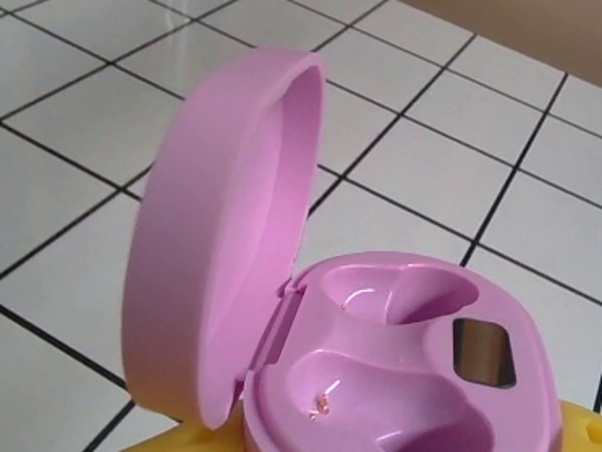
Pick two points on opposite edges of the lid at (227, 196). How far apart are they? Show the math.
True size ≈ 4.3 cm
Edge pixels: (170, 415), (265, 51)
Size in the image = √((265 − 170)² + (415 − 51)²) = 376 px
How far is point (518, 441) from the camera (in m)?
0.074
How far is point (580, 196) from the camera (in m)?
0.484
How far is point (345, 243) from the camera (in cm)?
39.3
